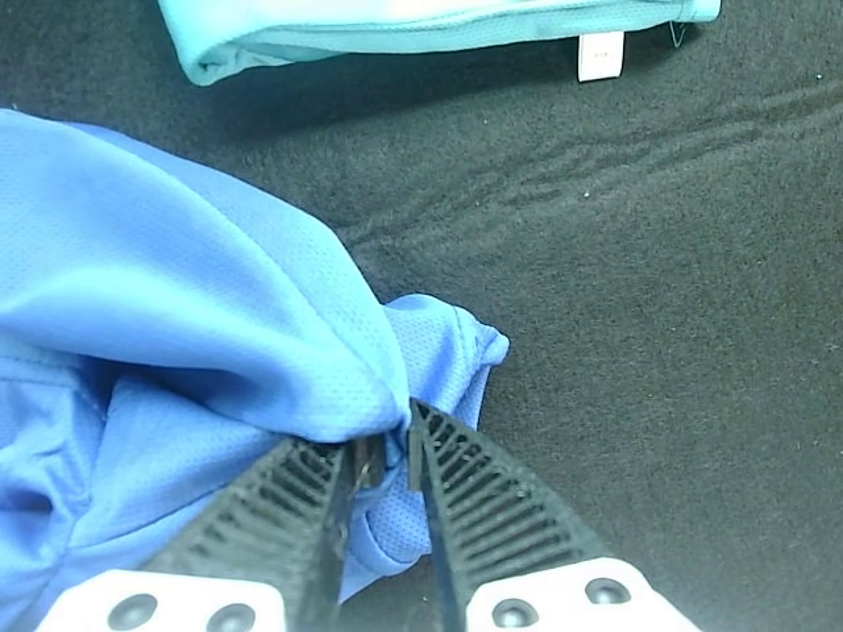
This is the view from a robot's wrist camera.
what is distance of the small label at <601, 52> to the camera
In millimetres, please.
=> 190 millimetres
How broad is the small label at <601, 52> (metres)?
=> 0.014 metres
